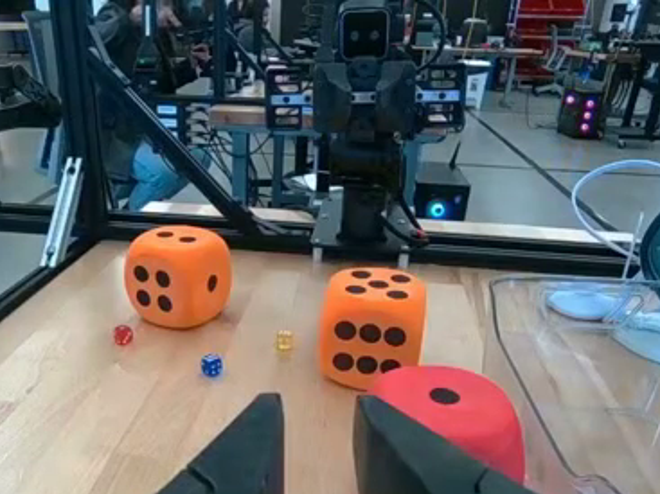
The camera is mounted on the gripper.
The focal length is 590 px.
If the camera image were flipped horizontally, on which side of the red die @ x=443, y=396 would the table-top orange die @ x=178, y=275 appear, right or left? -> right
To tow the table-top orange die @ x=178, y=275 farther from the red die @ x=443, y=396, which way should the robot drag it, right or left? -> left
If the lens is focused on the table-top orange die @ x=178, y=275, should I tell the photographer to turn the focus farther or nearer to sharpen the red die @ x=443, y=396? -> nearer
